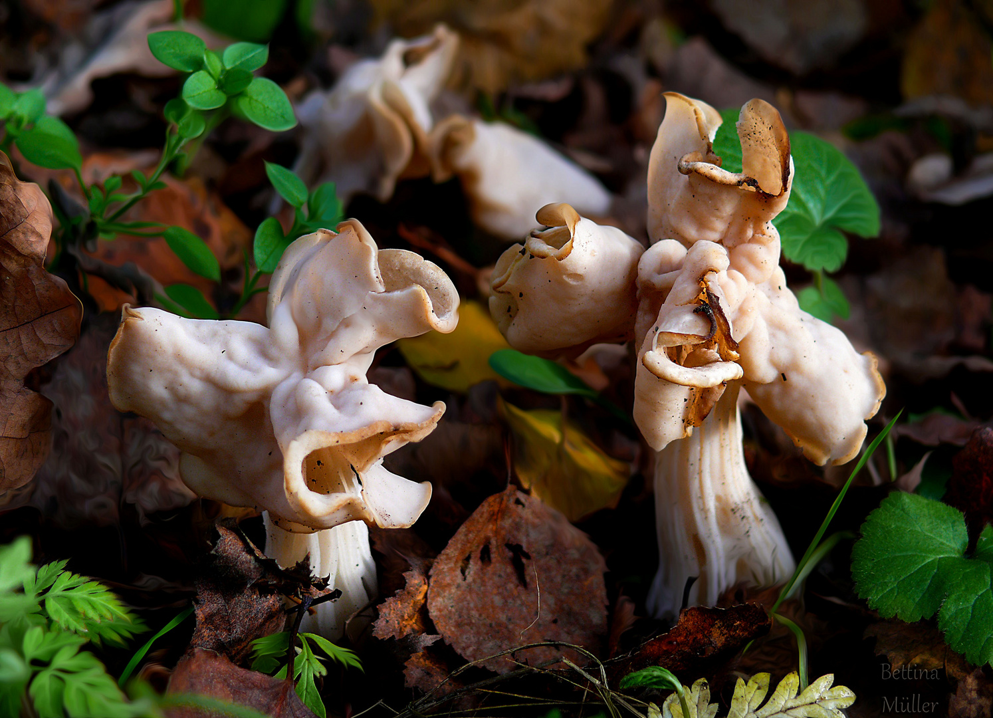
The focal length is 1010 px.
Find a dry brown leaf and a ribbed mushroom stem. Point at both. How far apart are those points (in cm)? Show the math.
Dry brown leaf: at (518, 584), depth ≈ 21.0 cm
Ribbed mushroom stem: at (712, 516), depth ≈ 21.5 cm
Gap in the image plane ≈ 4.4 cm
Depth gap = 21.5 − 21.0 = 0.5 cm
Straight-line distance = √(gap in the image plane² + depth gap²) = √(4.4² + 0.5²) = 4.4 cm
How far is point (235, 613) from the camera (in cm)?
18.5
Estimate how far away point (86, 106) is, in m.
0.319
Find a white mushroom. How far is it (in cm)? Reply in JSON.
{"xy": [730, 351], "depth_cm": 18.5}
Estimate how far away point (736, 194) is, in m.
0.193
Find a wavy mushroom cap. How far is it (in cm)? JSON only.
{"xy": [292, 383], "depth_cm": 17.8}
